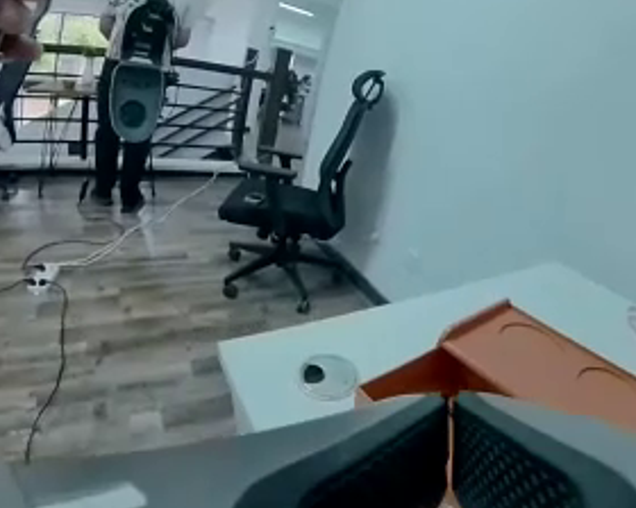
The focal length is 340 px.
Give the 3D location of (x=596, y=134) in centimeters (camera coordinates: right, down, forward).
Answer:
(76.8, -34.8, 71.3)

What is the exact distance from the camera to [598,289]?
62.1 centimetres

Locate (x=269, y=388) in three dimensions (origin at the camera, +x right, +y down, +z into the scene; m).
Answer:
(-0.054, 0.136, 0.358)

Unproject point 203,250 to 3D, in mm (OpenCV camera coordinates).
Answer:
(-698, -16, 2199)

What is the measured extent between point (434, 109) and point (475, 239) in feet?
1.968

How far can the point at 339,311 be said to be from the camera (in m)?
1.814

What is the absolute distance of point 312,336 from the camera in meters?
0.437

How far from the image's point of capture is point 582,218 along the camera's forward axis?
2.560 feet

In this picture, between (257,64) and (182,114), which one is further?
(257,64)

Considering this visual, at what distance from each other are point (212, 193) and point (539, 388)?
10.178ft

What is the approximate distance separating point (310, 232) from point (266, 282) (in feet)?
1.419

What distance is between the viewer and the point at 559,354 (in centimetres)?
31.2

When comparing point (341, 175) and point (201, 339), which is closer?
point (201, 339)

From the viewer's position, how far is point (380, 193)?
5.678ft

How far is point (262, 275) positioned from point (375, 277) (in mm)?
648

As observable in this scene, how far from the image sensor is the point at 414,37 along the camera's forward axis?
1.413m

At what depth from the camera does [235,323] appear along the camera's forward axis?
1.639 m

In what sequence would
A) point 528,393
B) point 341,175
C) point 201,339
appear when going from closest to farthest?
point 528,393 → point 201,339 → point 341,175

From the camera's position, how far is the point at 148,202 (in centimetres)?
272.6

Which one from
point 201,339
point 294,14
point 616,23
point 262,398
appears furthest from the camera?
point 294,14

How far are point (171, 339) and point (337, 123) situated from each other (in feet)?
4.893

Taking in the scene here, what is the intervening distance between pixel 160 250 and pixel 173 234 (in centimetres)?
23.1

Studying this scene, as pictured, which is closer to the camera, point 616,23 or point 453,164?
point 616,23
